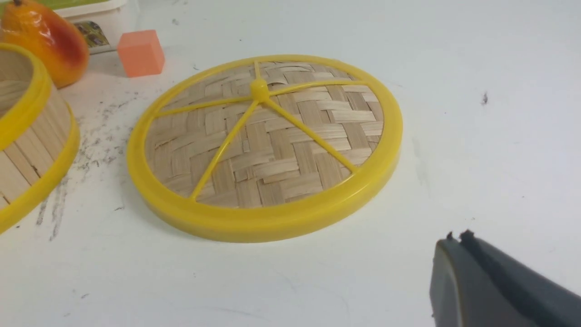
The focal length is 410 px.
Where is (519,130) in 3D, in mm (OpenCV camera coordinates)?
(177, -29, 322)

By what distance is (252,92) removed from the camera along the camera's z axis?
33.5cm

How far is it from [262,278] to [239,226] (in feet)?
0.117

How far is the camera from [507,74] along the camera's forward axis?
1.227ft

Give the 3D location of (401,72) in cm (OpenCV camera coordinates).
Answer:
(10.5, -9.1, 39.6)

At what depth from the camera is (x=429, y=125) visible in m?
0.338

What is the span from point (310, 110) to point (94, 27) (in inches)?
11.73

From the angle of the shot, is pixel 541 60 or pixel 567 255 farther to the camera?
pixel 541 60

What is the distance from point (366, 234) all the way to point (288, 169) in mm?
68

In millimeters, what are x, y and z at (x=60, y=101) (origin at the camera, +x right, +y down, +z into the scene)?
(-201, -57, 361)

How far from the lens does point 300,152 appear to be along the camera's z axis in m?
0.293

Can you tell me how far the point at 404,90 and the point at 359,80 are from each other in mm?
48

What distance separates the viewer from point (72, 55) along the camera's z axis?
16.84 inches

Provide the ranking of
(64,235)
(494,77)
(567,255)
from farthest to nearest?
(494,77) → (64,235) → (567,255)

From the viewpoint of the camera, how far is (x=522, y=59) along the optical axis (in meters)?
0.387

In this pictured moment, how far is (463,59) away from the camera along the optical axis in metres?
0.399

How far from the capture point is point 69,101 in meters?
0.432

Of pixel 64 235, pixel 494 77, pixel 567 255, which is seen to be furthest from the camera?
pixel 494 77

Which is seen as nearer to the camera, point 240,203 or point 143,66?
point 240,203

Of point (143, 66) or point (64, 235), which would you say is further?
point (143, 66)

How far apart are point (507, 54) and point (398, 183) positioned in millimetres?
202

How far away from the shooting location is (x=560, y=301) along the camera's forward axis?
8.5cm

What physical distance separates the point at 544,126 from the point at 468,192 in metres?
0.096
